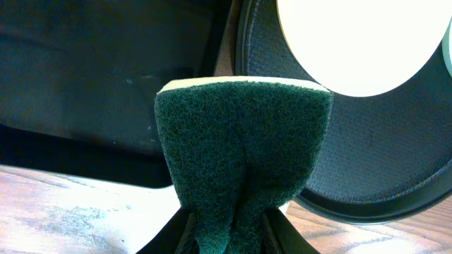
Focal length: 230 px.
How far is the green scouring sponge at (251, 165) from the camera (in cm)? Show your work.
True size ≈ 5.0 cm
Opposite edges: (168, 165), (313, 165)
Size in pixels = 313 − 168 = 145 px
Depth = focal length × true size / size in pixels = 230 × 5.0 / 145 = 7.9 cm
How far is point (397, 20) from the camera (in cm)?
22.2
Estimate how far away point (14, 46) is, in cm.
17.5
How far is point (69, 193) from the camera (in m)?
0.207
